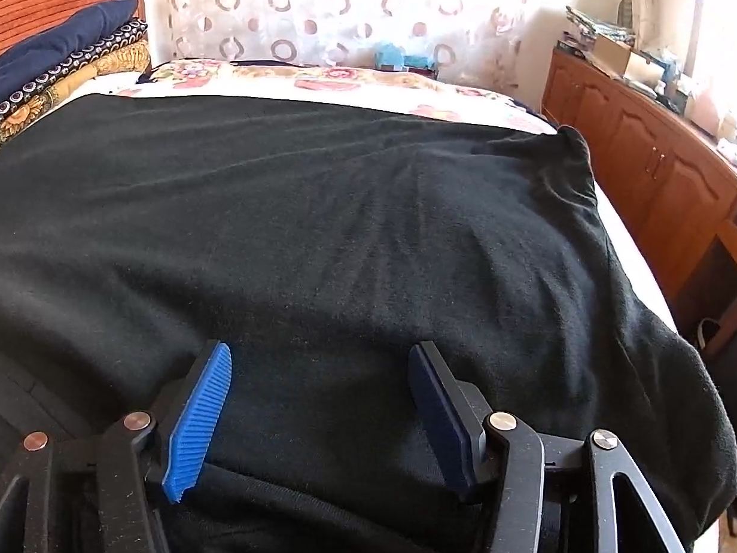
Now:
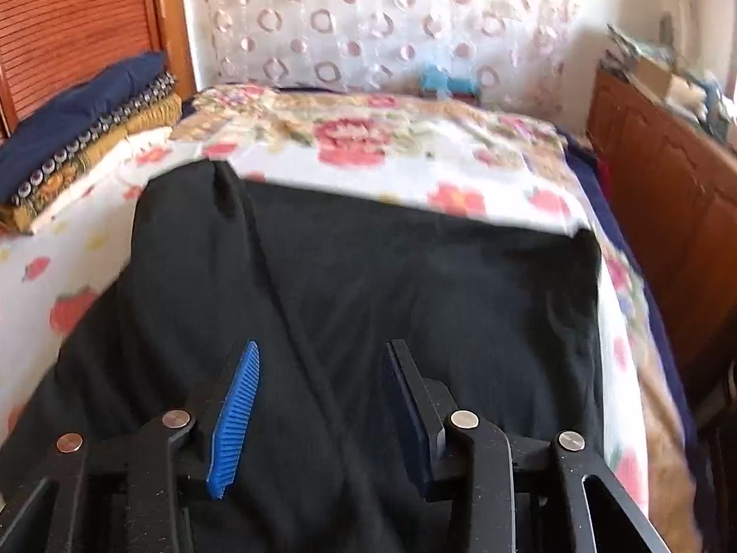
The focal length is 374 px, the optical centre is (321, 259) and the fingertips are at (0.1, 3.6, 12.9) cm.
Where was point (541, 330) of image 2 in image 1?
[545, 204]
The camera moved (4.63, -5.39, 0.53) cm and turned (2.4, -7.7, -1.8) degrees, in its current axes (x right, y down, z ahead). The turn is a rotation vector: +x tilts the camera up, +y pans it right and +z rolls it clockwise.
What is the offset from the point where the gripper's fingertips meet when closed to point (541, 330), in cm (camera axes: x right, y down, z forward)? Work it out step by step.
In image 1: (545, 204)
Lens distortion: too large to triangulate
Estimated depth ≈ 17.1 cm
Right of the camera ≈ 11.7 cm
Down from the camera ≈ 3.8 cm
Offset = (right, down, depth) − fingertips = (11.7, 3.8, 17.1) − (0.1, 3.6, 12.9) = (11.6, 0.2, 4.2) cm
Between the fingers? no
